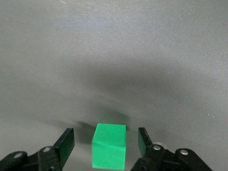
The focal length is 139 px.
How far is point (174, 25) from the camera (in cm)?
12.9
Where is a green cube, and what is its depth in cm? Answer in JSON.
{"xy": [109, 145], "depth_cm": 13.3}
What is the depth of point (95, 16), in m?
0.131
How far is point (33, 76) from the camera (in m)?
0.154
